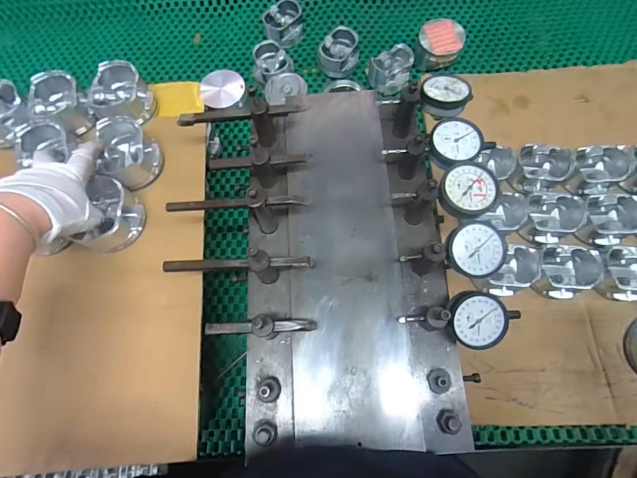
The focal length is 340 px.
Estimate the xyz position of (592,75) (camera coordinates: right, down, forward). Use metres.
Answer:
(0.513, -0.307, 0.633)

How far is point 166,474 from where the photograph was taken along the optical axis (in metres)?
0.552

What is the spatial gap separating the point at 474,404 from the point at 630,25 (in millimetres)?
814

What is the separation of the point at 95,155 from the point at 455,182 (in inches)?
15.99

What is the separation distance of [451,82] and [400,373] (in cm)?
32.0

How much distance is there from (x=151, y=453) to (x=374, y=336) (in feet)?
0.853

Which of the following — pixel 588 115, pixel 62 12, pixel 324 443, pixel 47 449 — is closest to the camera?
pixel 324 443

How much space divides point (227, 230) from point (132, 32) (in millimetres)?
503

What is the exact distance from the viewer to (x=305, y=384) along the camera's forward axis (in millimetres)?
333

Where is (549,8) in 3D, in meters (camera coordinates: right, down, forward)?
(0.481, -0.481, 0.703)

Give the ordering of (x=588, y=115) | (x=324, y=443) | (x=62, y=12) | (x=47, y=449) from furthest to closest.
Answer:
1. (x=62, y=12)
2. (x=588, y=115)
3. (x=47, y=449)
4. (x=324, y=443)

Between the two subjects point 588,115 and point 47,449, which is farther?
point 588,115

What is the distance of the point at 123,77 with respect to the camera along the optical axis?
1.589 feet

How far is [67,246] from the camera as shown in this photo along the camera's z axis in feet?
1.373

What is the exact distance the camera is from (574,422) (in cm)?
44.3

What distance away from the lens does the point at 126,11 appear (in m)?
0.712

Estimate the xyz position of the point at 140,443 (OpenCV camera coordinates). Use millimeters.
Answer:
(-187, 214, 354)

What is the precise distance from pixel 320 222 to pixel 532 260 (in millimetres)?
317

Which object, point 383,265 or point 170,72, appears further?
point 170,72

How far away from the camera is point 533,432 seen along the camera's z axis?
0.444 metres

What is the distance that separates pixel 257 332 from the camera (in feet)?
1.047

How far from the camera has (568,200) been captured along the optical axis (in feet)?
1.682

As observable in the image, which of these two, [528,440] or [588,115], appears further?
[588,115]
